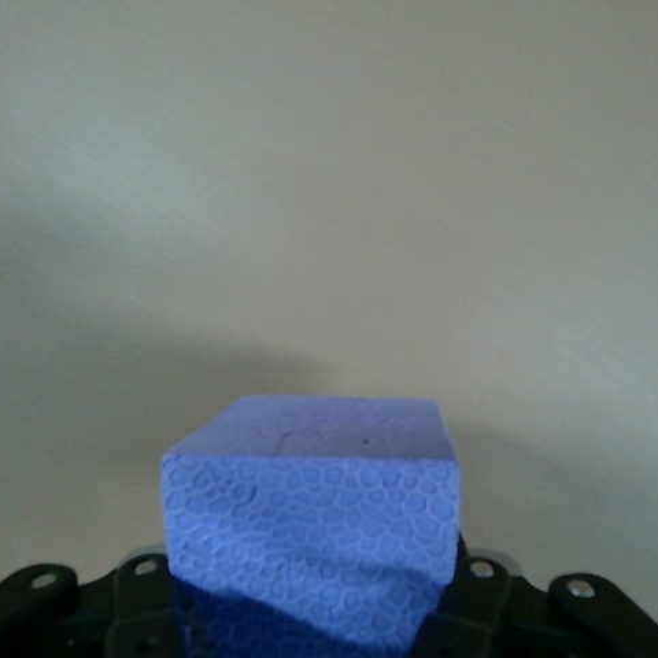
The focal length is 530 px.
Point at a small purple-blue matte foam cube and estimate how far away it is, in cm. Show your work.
Position in the image: (313, 506)
Endpoints: (166, 519), (459, 529)
Apparent size = √((459 - 166)² + (529 - 519)²) = 293 px
Real size ≈ 6.0 cm
Distance = focal length × real size / apparent size = 530 × 6.0 / 293 = 10.9 cm
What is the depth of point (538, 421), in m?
0.240
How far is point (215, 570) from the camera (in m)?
0.109
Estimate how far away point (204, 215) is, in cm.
23.0
